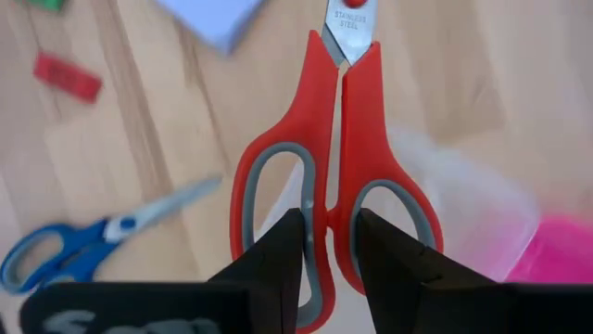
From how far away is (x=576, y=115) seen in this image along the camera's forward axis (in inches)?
7.32

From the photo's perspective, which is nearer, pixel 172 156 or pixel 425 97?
pixel 425 97

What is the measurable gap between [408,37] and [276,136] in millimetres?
149

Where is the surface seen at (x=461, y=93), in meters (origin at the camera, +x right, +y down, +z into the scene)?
(0.107, -0.049, 0.194)

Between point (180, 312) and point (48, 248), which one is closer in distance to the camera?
point (180, 312)

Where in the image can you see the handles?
(358, 158)

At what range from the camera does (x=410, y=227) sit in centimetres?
19.8

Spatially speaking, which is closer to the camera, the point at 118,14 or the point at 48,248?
the point at 118,14

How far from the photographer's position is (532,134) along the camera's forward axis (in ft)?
0.623

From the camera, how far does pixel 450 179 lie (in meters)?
0.197

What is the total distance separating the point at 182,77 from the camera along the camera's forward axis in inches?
8.50

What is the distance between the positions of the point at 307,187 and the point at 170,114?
164 millimetres

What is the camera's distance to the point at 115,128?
226 mm

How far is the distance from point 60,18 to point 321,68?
24.2 centimetres

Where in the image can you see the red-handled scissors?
[334,139]

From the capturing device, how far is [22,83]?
232mm

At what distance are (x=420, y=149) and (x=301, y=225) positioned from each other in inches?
5.44

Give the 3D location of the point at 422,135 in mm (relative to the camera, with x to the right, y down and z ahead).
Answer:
(83, -22, 199)

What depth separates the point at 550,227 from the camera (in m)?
0.181
